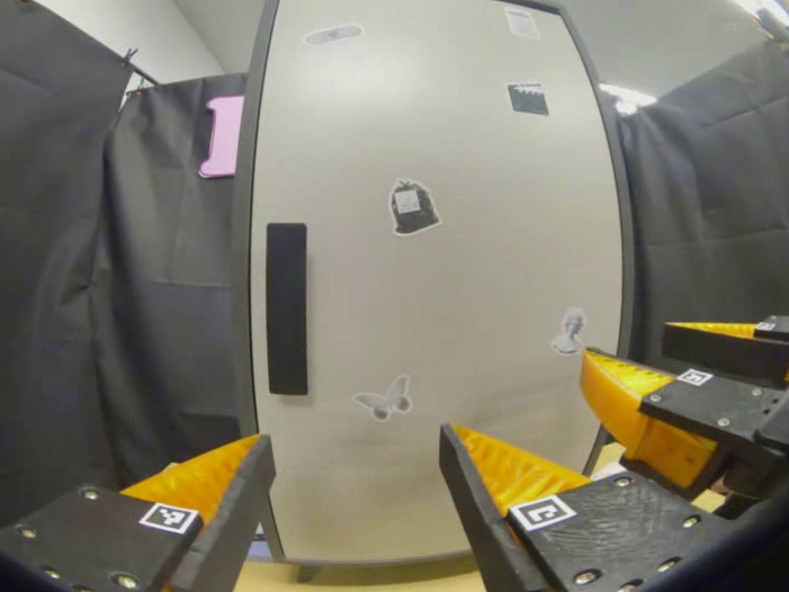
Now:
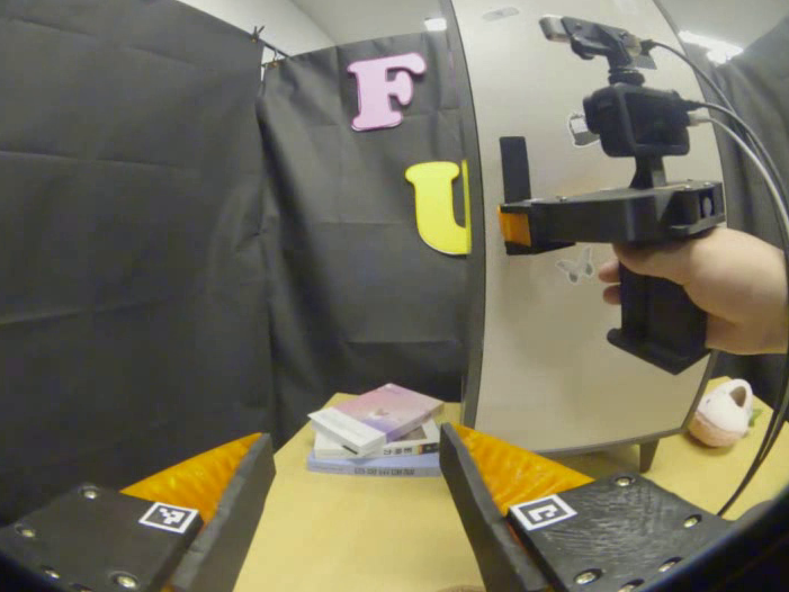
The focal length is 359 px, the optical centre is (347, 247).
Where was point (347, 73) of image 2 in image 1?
[205, 110]
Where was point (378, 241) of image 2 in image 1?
[210, 306]
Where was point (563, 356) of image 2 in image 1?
[376, 497]
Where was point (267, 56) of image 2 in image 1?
[133, 84]
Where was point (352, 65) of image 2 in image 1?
[213, 101]
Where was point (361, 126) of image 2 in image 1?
[209, 173]
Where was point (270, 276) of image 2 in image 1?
[98, 334]
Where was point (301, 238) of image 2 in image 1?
[129, 294]
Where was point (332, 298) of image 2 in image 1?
[160, 364]
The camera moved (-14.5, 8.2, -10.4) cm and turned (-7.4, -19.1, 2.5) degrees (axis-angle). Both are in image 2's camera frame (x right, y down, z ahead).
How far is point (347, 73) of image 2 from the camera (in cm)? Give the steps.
In image 1: (205, 110)
Lens distortion: too large to triangulate
Estimated depth ≈ 125.5 cm
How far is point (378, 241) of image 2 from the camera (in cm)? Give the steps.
In image 1: (210, 306)
Lens distortion: too large to triangulate
Estimated depth ≈ 112.7 cm
